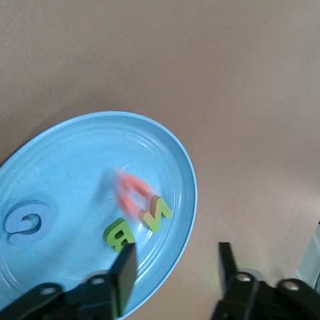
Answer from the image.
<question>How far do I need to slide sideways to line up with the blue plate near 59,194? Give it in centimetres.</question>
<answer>9.6 centimetres left</answer>
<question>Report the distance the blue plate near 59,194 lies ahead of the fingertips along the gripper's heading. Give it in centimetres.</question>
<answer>4.6 centimetres</answer>
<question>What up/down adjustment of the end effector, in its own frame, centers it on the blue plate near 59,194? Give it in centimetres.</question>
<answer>2.8 centimetres up</answer>
